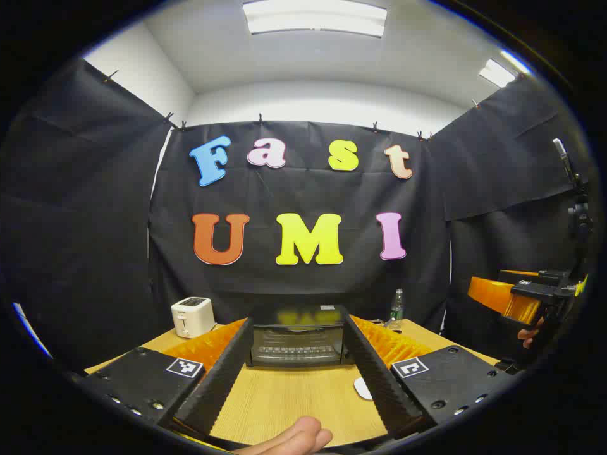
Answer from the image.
Query: Tell me how far into the scene the black oven at (297, 337) sits, measured from the camera.
A: 94.7 centimeters
B: 140.0 centimeters
C: 64.1 centimeters
D: 43.4 centimeters
Result: D: 43.4 centimeters
Query: Quick one: depth of the white toaster at (192, 316)?
A: 556.6 centimeters
B: 56.3 centimeters
C: 259.3 centimeters
D: 120.8 centimeters
Result: B: 56.3 centimeters
Query: Between point (190, 160) and point (460, 313), what's closest to the camera?
A: point (460, 313)
B: point (190, 160)
Result: A: point (460, 313)
Query: Work out how far the small bottle at (397, 308) is from the camera's viewpoint.
A: 67.7 centimeters
B: 222.3 centimeters
C: 37.4 centimeters
D: 122.7 centimeters
Result: A: 67.7 centimeters
Query: Which of the two, point (365, 146) or point (281, 248), is further from the camera?
A: point (281, 248)
B: point (365, 146)
Result: B: point (365, 146)
